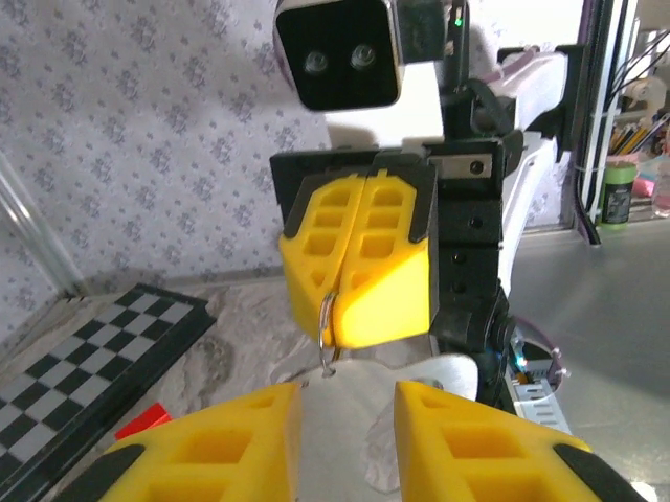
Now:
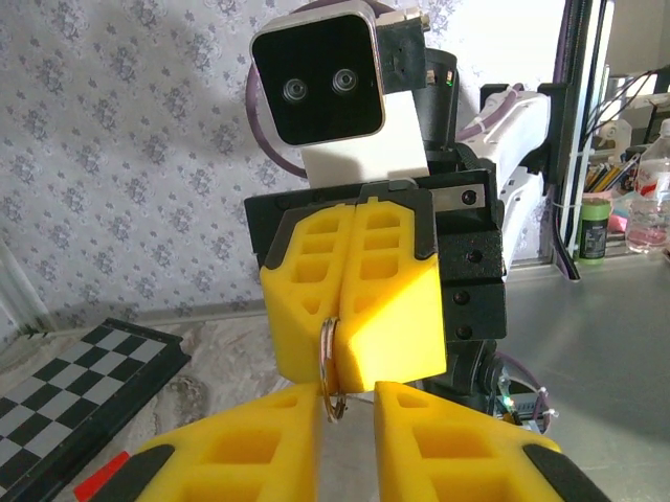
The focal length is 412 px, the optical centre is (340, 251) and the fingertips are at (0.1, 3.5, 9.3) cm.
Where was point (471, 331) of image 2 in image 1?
[465, 287]
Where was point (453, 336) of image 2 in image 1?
[450, 292]
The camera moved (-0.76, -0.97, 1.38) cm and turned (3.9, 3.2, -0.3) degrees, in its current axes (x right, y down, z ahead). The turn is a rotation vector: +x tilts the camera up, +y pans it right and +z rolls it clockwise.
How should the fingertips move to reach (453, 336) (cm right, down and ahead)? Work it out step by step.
Same point in image 1: (450, 292)
Lens distortion: small
Without the rotation = (450, 292) rotated by (-3.9, -3.2, 0.3) degrees = (426, 320)
Parallax in x = 426 − 453 = -27 px
Pixels from centre = 426 − 340 = 86 px
Depth = (focal length × move right − pixels from centre × move ahead) / parallax = (412 × (-0.76) − 86 × 1.38) / (-27) = (-313.12 − 118.68) / (-27) = -431.8 / (-27) = 16.0 cm
Right of the camera = (x − centre x) × depth / focal length = (453 − 340) × 16.0 / 412 = 4.4 cm
Down from the camera = (y − centre y) × depth / focal length = (336 − 251) × 16.0 / 412 = 3.3 cm
From the fingertips = (right, down, depth) − fingertips = (4.4, 3.3, 16.0) − (0.1, 3.5, 9.3) = (4.3, -0.2, 6.7) cm
Between the fingers? no
